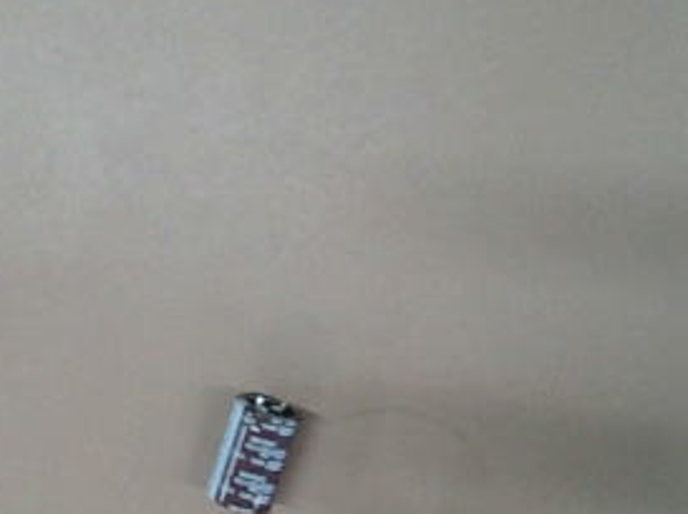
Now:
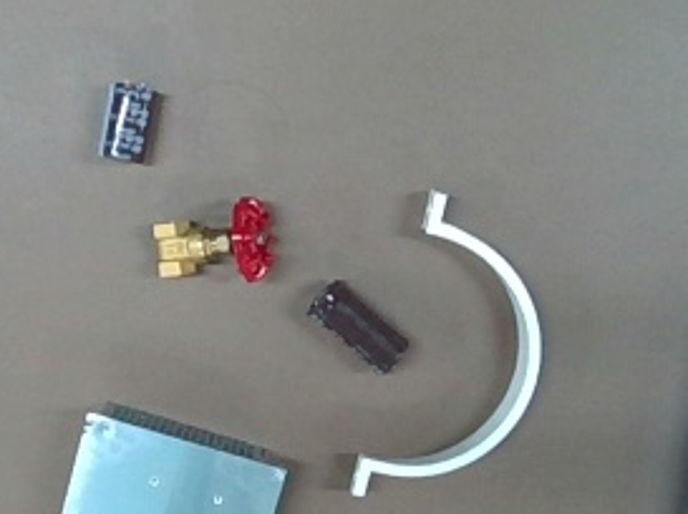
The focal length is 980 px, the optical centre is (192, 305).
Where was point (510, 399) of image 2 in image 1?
out of view
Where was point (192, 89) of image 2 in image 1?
[353, 412]
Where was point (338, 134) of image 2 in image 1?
[560, 509]
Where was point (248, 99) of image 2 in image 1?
[432, 439]
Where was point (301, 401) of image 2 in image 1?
out of view
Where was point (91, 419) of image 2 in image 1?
out of view
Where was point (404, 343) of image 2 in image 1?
out of view
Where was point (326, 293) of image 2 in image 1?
out of view
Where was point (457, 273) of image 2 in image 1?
out of view
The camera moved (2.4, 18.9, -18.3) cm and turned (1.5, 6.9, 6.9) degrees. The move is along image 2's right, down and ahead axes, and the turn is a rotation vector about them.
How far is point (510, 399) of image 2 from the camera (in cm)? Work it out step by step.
Same point in image 1: out of view, so can't triangulate
Depth by eye ≈ 60.9 cm
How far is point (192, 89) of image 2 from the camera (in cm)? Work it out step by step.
Same point in image 1: (353, 412)
Lens distortion: small
Corrected for the turn = (353, 412) rotated by (-1.5, -6.9, -6.9) degrees = (247, 424)
Parallax in y = 424 - 89 = 335 px
Pixels from centre = 424 - 305 = 119 px
Depth = (focal length · move down - pixels from centre · move ahead) / parallax = (980 · 18.9 - 119 · (-18.3)) / 335 = (18522 - (-2177.7)) / 335 = 20699.7 / 335 = 61.8 cm
